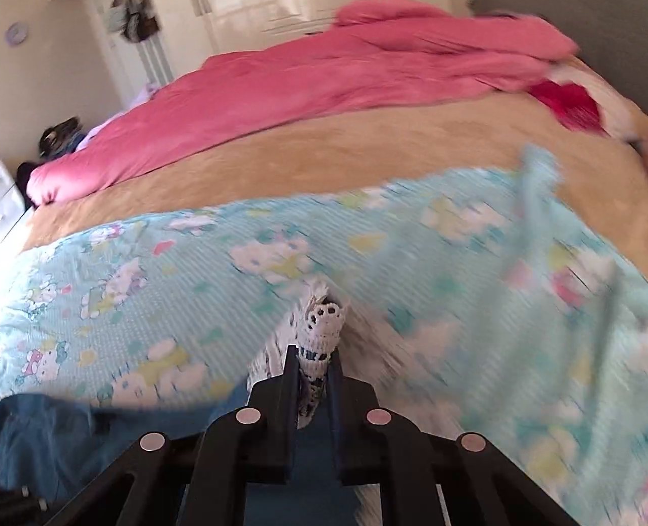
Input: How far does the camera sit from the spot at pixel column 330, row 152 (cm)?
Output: 49.6 cm
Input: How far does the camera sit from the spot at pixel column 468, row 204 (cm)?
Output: 33.1 cm
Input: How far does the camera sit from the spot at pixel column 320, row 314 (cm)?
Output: 11.6 cm
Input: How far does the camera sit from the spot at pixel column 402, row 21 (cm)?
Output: 69.7 cm
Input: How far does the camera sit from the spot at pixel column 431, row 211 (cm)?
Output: 32.5 cm
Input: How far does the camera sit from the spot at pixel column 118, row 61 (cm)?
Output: 223.1 cm
